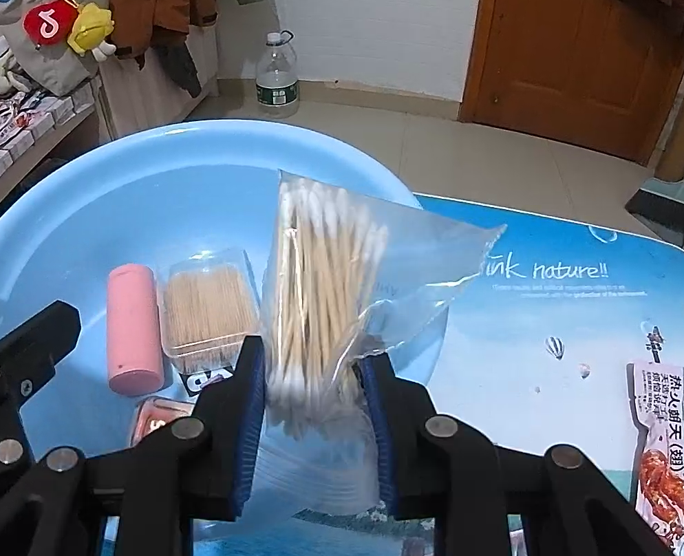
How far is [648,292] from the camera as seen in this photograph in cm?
30.9

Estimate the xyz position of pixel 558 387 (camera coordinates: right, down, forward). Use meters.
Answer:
(0.146, 0.076, 0.251)

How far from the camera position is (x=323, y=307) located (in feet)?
0.386

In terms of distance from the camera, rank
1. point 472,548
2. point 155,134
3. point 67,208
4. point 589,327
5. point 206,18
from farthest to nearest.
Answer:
point 206,18 > point 589,327 > point 155,134 > point 67,208 > point 472,548

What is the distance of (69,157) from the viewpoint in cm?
95.7

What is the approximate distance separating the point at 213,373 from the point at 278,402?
14.6 cm

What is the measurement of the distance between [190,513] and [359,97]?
5.444 feet

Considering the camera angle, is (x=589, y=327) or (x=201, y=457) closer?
(x=201, y=457)

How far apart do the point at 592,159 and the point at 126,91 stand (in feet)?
5.566

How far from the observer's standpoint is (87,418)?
0.208 metres

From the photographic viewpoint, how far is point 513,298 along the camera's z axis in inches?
11.82

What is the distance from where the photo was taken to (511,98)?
1.417m

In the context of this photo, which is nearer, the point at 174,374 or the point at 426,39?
the point at 174,374

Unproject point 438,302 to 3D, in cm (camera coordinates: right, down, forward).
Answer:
(2.7, 0.7, 11.5)

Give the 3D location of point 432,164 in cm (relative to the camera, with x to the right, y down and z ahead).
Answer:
(30.6, -37.2, 134.9)

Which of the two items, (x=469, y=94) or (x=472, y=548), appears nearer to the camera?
(x=472, y=548)

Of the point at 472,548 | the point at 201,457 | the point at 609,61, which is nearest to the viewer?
the point at 472,548

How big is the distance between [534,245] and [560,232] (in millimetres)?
40

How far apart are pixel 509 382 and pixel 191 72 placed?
1322mm

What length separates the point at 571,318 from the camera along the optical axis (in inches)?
11.41

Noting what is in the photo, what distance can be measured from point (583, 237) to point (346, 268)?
326 millimetres

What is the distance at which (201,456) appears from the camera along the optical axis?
72mm
